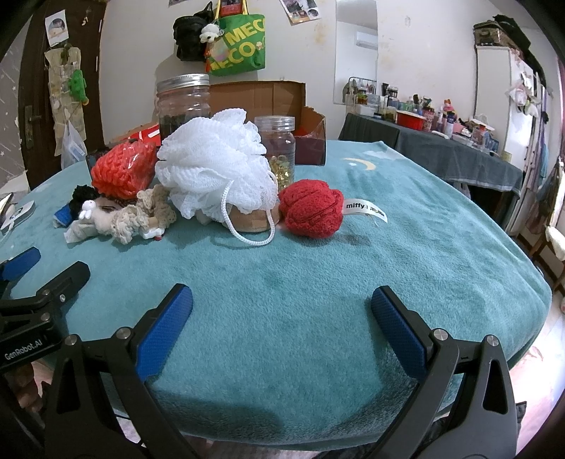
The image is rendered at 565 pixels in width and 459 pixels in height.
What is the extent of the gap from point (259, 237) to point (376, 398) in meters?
0.128

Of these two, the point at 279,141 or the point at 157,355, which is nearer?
the point at 157,355

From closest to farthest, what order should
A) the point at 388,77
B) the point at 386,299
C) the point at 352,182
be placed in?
the point at 386,299
the point at 352,182
the point at 388,77

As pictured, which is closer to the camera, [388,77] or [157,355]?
[157,355]

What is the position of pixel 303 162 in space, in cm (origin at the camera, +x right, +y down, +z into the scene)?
(3.3, -9.2, 30.9)

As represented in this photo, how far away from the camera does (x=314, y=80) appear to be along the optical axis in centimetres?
113.8

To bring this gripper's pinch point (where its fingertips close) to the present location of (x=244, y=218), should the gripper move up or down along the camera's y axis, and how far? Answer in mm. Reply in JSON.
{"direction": "up", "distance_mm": 42}

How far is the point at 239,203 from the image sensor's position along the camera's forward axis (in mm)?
142

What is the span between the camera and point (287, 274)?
0.127 m

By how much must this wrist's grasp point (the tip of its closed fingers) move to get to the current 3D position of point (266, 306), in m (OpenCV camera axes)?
(-0.008, 0.005, -0.022)

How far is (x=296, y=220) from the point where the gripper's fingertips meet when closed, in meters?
0.046

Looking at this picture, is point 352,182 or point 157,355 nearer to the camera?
point 157,355

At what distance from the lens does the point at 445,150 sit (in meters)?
0.709

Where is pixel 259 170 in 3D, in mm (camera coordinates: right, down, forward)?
(-15, -40, 156)

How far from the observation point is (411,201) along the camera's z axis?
0.217 metres

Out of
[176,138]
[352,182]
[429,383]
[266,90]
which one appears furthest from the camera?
[266,90]

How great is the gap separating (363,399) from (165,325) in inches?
3.47

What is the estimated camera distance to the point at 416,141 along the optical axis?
2.289 ft

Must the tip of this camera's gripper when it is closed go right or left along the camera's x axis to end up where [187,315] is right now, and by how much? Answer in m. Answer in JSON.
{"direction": "left", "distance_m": 0.048}

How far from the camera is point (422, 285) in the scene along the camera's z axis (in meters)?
0.115

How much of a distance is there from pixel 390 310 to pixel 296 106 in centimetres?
51.9

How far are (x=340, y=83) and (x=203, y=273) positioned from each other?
4.754ft

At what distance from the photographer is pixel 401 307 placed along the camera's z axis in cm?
7.9

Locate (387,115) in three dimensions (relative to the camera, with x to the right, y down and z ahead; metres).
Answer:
(0.619, -0.638, 1.037)

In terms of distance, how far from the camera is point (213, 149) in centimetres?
12.6

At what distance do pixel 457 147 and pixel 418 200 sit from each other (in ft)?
2.810

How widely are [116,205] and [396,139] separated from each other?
2.842ft
